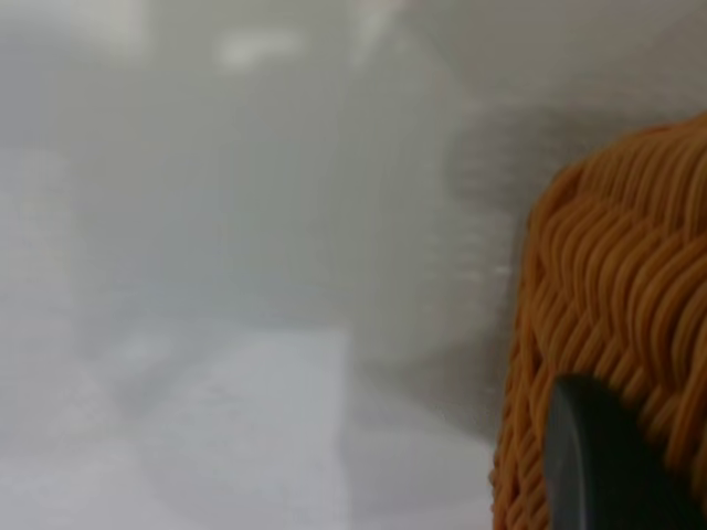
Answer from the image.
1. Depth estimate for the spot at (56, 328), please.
7.0 inches.
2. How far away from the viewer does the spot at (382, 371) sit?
8.3 inches.
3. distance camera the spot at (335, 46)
6.7 inches.
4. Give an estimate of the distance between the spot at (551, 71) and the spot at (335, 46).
2.5 inches.
